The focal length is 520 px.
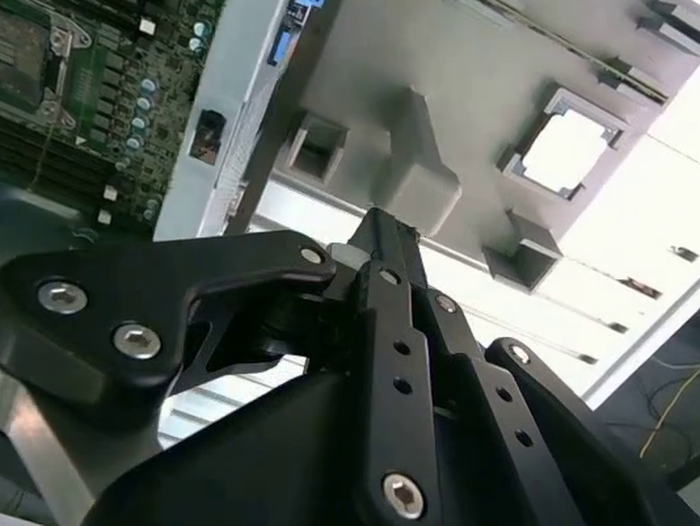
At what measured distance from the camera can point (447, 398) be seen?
101mm

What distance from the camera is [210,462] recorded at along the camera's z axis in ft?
0.210

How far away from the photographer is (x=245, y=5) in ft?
0.537

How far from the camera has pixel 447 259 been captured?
407mm

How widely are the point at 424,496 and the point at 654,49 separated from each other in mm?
346

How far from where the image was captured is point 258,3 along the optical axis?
0.163 m

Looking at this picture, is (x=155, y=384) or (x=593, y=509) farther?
(x=593, y=509)

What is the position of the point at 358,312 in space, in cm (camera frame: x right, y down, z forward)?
(0.2, 1.0, 10.4)

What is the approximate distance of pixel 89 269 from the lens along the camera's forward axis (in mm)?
80

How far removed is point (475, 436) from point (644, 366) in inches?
66.68

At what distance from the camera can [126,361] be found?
0.068m

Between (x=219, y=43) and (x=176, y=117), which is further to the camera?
(x=176, y=117)

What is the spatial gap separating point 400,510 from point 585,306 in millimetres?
410

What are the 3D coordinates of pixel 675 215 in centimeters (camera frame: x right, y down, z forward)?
(24.1, -3.5, 38.0)

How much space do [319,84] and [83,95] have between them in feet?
0.498

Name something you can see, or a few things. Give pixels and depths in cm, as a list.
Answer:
- cpu [572, 151]: 33.6 cm

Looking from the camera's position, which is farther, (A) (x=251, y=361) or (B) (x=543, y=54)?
(B) (x=543, y=54)

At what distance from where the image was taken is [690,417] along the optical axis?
5.328 feet
